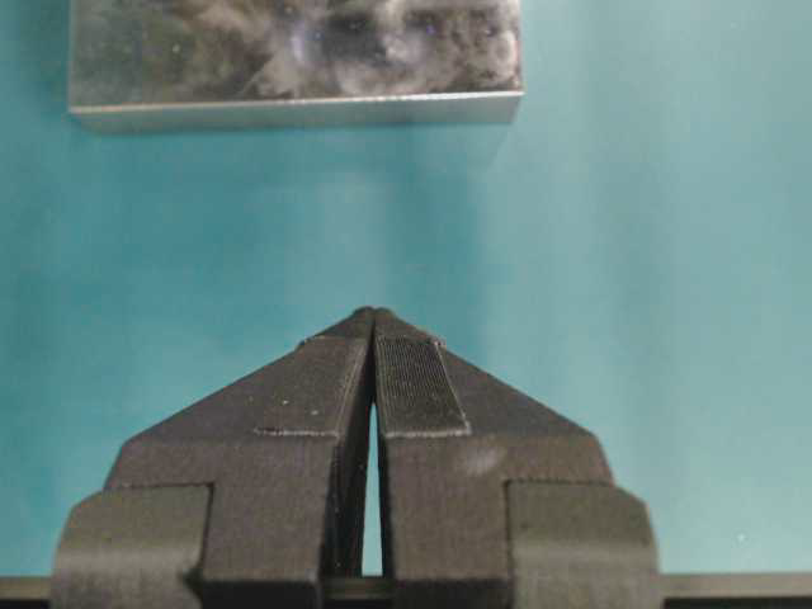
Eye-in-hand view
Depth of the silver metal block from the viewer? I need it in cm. The camera is separated from the silver metal block by 26.3 centimeters.
